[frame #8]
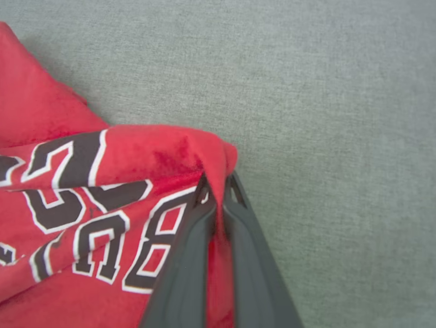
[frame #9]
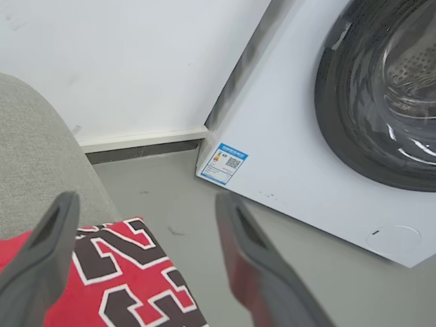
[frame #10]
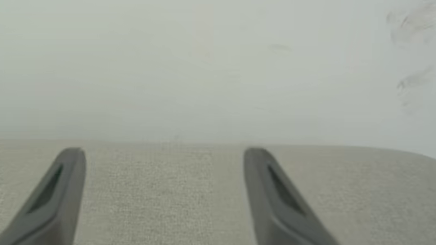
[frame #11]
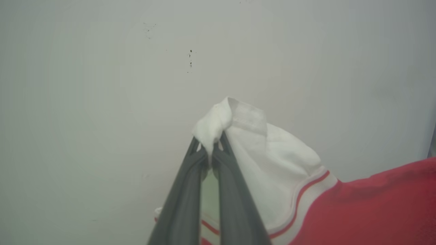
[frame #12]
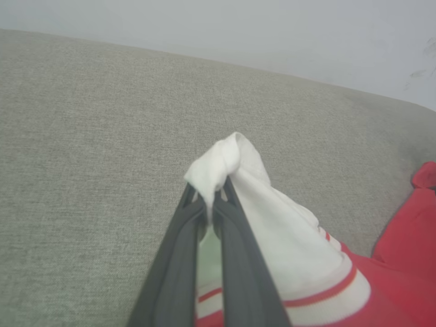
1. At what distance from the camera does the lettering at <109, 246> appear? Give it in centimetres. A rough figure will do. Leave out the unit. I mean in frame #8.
13
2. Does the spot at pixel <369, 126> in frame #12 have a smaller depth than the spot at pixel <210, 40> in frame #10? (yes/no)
yes
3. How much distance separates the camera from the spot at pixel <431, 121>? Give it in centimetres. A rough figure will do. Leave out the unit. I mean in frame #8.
15
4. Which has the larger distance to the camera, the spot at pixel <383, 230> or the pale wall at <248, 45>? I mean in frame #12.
pale wall at <248, 45>
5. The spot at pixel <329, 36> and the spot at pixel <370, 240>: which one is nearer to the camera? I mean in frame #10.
spot at pixel <370, 240>
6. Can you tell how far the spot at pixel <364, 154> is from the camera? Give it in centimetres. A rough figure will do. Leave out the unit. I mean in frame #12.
27
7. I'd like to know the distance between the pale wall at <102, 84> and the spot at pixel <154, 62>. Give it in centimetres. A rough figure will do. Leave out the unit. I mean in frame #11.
13
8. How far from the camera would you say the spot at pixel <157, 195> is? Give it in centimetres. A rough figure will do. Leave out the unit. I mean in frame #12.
17
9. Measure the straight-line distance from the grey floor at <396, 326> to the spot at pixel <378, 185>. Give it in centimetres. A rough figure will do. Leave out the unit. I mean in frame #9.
29
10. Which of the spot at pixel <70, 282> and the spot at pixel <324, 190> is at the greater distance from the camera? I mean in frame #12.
spot at pixel <324, 190>
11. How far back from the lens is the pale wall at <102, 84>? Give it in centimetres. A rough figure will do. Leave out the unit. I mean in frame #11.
37
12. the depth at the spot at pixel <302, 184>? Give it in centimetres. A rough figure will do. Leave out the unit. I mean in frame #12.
21
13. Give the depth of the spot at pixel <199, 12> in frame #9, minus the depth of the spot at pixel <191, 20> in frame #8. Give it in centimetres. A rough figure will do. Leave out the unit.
46
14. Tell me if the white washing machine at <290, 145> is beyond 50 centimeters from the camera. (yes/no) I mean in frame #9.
yes
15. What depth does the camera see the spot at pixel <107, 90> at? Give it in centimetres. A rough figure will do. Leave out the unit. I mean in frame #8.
16
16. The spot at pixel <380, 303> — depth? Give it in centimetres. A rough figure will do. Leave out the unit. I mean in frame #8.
12
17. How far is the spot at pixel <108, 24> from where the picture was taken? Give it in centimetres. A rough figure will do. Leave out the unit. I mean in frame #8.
18
